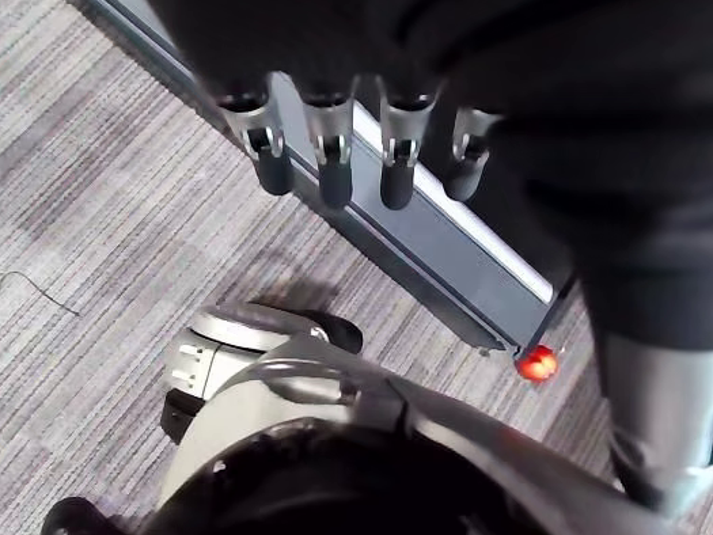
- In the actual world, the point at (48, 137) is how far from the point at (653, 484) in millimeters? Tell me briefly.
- Approximately 665 mm.
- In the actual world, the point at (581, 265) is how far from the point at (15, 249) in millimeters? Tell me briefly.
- Approximately 629 mm.
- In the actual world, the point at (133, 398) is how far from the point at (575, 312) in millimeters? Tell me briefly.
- Approximately 681 mm.
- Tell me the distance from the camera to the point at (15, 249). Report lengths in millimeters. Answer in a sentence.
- I'd say 515 mm.
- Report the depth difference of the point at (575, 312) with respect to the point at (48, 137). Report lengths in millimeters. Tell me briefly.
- Around 146 mm deeper.
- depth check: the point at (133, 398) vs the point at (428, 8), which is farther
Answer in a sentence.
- That's the point at (133, 398).
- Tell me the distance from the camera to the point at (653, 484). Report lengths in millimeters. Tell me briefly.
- Roughly 75 mm.
